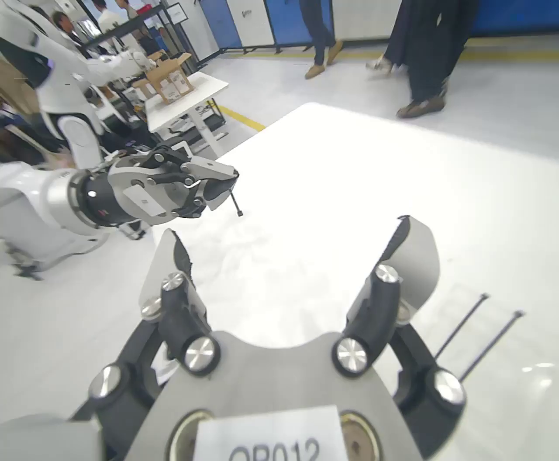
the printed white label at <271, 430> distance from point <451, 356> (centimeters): 25.0
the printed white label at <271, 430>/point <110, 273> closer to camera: printed white label at <271, 430>
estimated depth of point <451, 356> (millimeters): 199
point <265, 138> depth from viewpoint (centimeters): 56.3
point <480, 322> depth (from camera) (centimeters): 20.7
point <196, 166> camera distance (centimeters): 19.8
